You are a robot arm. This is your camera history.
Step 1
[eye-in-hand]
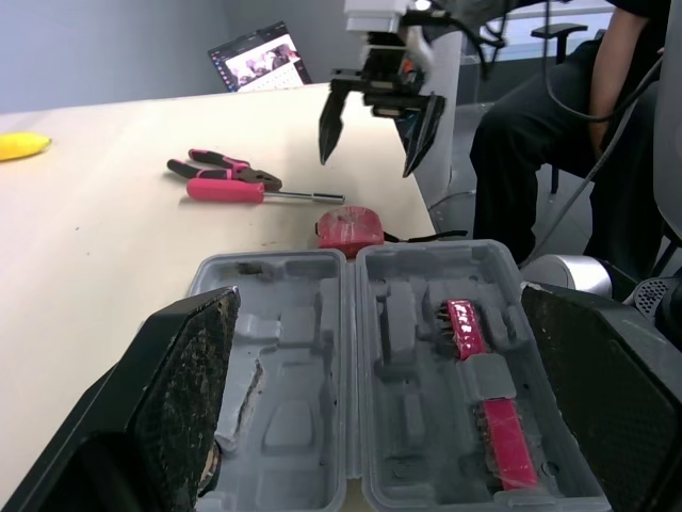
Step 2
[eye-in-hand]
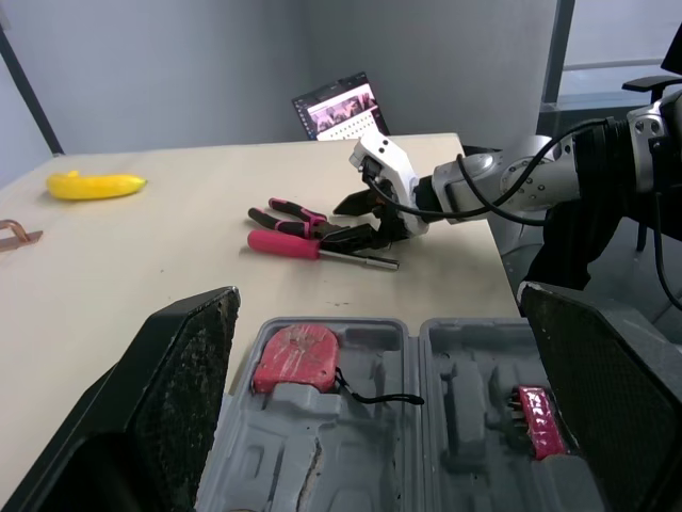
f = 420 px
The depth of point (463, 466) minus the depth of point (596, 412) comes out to 167 mm.
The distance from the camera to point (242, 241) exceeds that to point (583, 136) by 176 mm.
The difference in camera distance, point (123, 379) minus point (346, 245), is -380 mm.
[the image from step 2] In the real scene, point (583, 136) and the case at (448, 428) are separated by 241 mm, point to point.
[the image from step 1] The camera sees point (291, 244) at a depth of 382 mm.
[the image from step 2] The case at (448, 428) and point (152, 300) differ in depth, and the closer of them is the case at (448, 428).
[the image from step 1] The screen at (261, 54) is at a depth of 958 mm.
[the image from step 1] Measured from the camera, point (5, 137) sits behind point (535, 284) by 477 mm.
